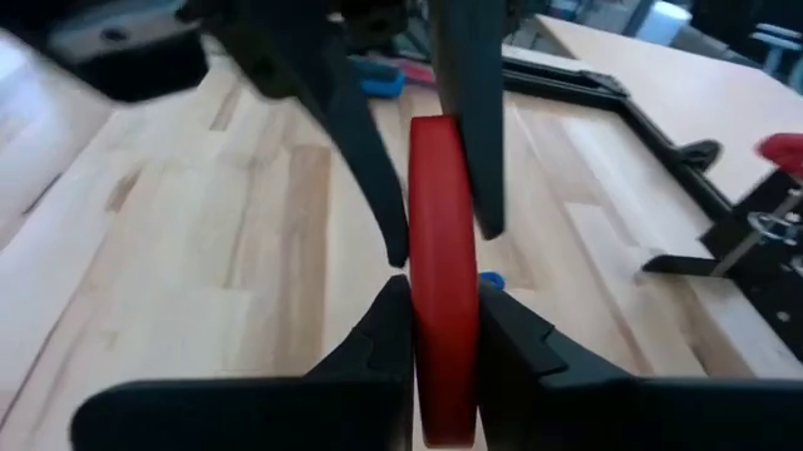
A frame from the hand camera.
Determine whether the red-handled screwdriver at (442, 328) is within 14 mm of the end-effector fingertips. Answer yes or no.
no

